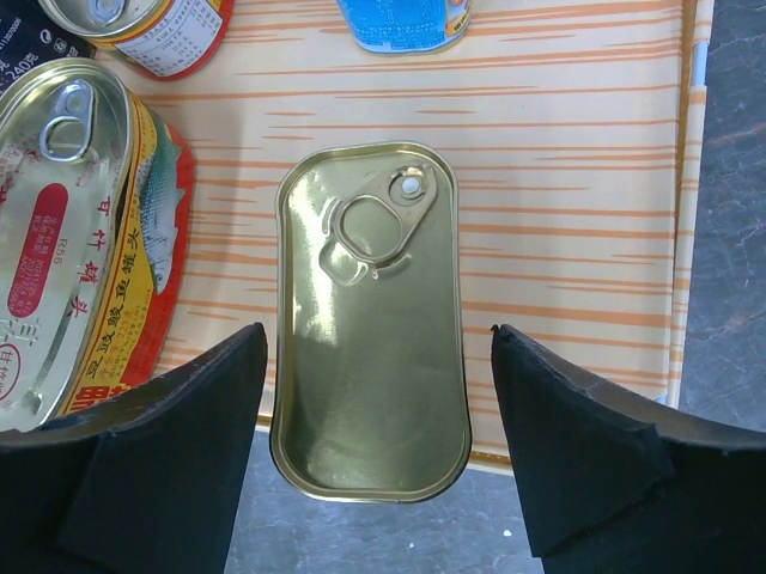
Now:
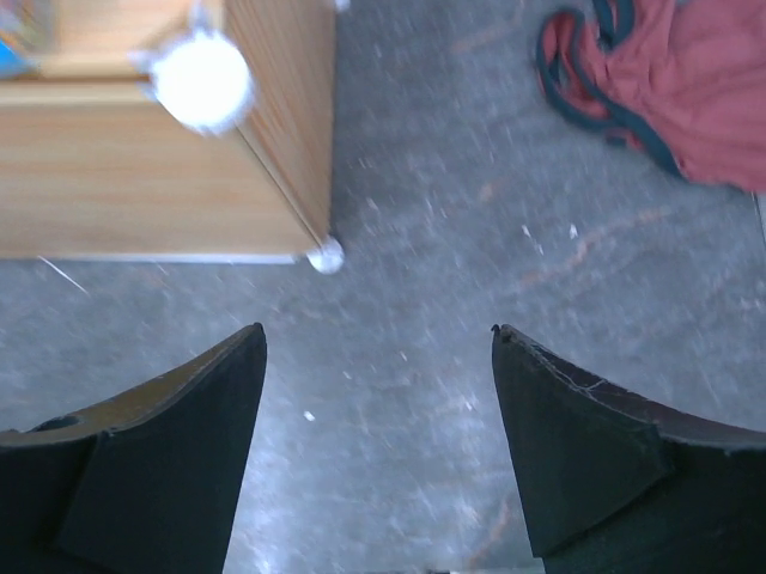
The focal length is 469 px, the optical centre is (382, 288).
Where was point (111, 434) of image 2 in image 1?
on the gripper
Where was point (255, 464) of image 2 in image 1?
[449, 569]
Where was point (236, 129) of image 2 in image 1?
hidden
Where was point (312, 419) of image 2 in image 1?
[511, 537]
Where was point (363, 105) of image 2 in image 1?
hidden
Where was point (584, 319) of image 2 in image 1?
out of view
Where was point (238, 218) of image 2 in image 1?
hidden
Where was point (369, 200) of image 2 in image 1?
hidden
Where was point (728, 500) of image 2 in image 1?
on the gripper
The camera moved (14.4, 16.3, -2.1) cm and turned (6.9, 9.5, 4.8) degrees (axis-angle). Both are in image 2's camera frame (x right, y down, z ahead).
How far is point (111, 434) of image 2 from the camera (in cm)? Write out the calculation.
Same point in image 1: it moves with the camera, so can't triangulate
Estimated depth ~ 6.6 cm
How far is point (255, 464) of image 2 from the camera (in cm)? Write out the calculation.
Same point in image 1: (449, 569)
Lens distortion: small
With the camera's turn undone = (449, 569) rotated by (-6.9, -9.5, -4.8) degrees = (400, 643)
Parallax in y = 643 - 464 = 179 px
Pixels from centre = 643 - 288 = 355 px
Depth = (focal length * move down - pixels from centre * move ahead) / parallax = (469 * 16.3 - 355 * (-2.1)) / 179 = (7644.7 - (-745.5)) / 179 = 8390.2 / 179 = 46.9 cm
